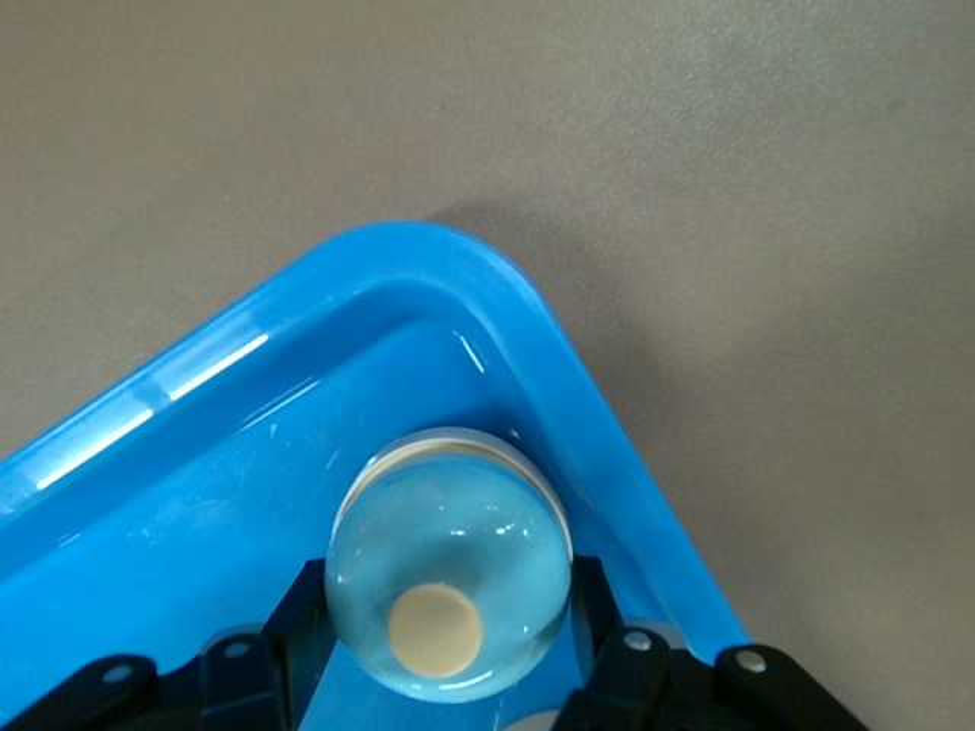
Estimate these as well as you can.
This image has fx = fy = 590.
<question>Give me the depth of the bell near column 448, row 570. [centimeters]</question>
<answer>12.2 cm</answer>
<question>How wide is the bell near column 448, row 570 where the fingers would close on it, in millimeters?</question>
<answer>55 mm</answer>
